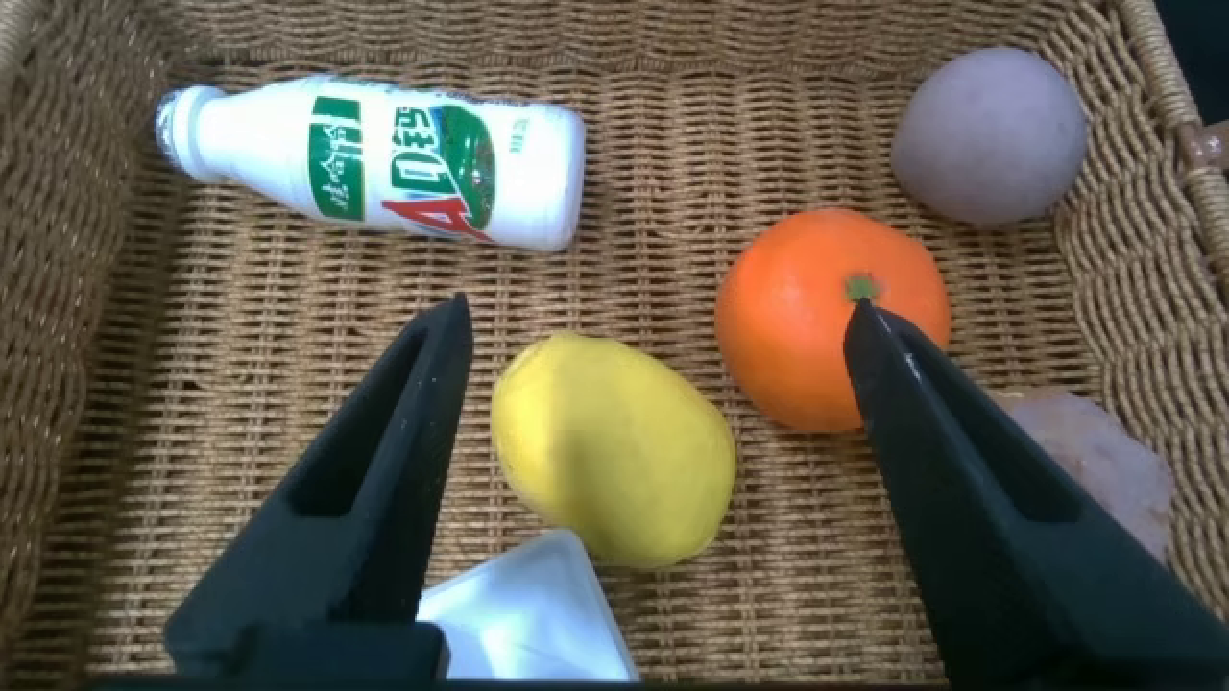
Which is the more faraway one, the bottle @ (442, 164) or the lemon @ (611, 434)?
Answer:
The bottle is deeper.
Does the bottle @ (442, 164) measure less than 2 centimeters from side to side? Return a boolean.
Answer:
False
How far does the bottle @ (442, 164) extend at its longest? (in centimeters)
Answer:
14.7 centimeters end to end.
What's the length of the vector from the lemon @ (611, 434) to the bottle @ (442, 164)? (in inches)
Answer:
Straight line: 4.2 inches.
